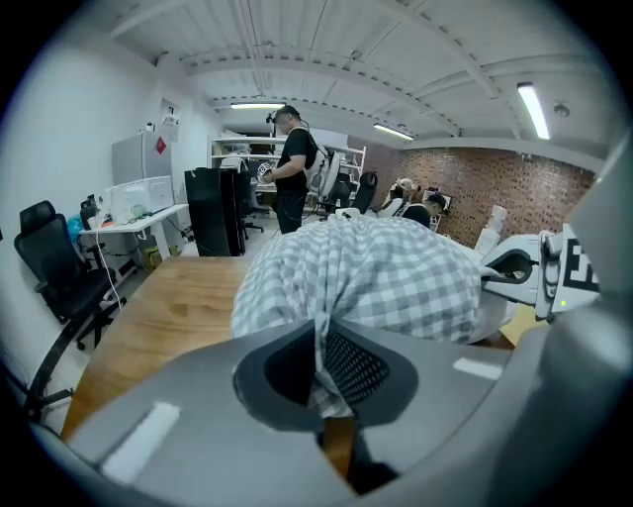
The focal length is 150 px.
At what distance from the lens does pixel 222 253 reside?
134.5cm

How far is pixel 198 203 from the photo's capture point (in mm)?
1103

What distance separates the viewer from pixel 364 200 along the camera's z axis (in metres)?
1.37

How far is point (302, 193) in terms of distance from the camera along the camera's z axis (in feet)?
4.16

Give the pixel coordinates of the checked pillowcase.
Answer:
(381, 273)

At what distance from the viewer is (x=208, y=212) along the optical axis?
1.17 metres

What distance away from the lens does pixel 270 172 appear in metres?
1.10

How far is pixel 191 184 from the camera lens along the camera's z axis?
101.8 centimetres
